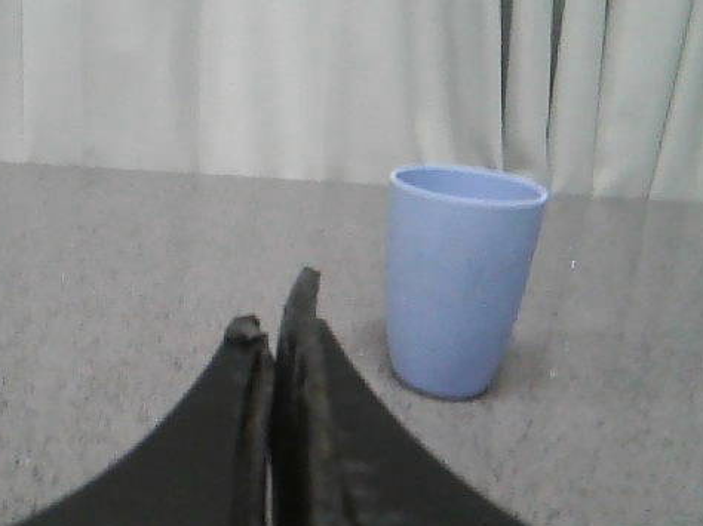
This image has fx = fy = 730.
Q: How wide is the blue cup located at 464,222, so I know how far to open the claw? (Unit: m) A rough figure will do.
A: 0.07
Q: Give me the longest visible dimension of the blue cup located at 464,222. (Unit: m) A rough figure will do.
A: 0.13
Q: Guess how far the blue cup located at 464,222 is from the lens. (Unit: m) A rough figure will do.
A: 0.34
